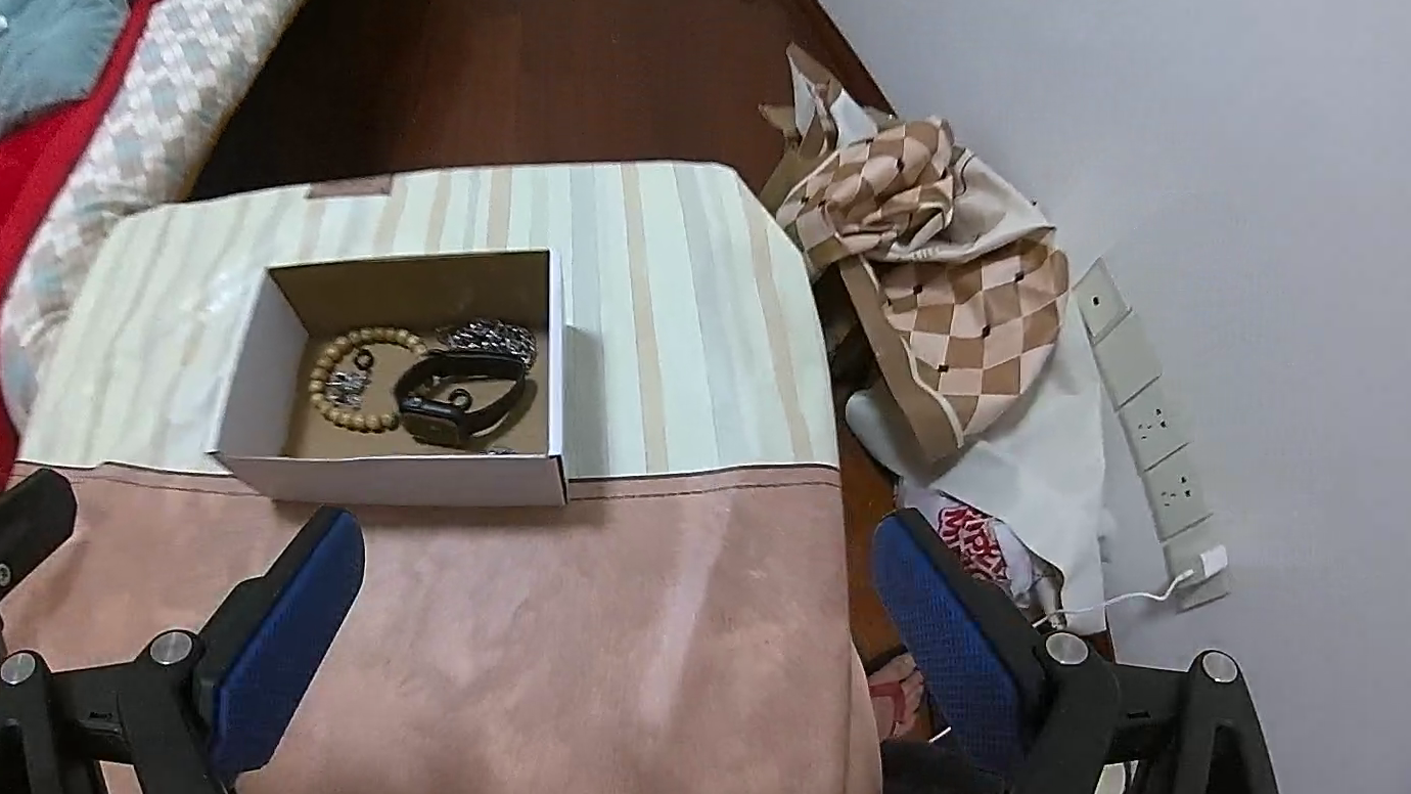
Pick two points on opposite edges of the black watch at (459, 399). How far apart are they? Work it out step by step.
Real size ≈ 6.9 cm
Endpoints: (395, 399), (520, 399)
Size in pixels = 520 − 395 = 125 px
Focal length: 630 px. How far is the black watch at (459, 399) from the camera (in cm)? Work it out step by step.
Distance from the camera = focal length × real size / size in pixels = 630 × 6.9 / 125 = 34.8 cm
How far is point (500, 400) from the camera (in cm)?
33.7
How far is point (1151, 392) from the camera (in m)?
0.529
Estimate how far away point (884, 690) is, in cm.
58.8
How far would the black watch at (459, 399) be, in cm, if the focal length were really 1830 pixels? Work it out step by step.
Distance from the camera = focal length × real size / size in pixels = 1830 × 6.9 / 125 = 101.0 cm
